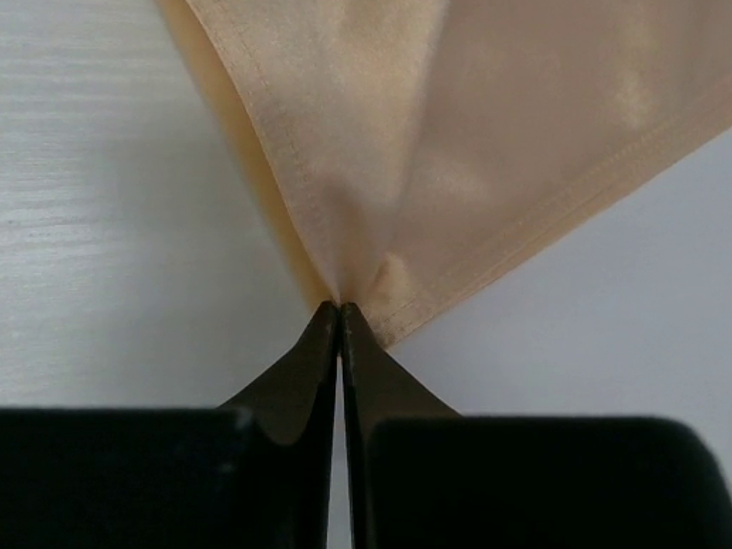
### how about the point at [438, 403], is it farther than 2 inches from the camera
Yes.

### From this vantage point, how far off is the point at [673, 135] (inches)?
Around 7.6 inches.

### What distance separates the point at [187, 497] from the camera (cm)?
Around 3.1 centimeters.

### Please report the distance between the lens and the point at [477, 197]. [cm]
Around 16.8 centimeters.

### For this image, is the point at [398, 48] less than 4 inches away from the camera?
No.

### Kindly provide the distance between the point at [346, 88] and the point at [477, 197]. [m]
Around 0.051 meters.

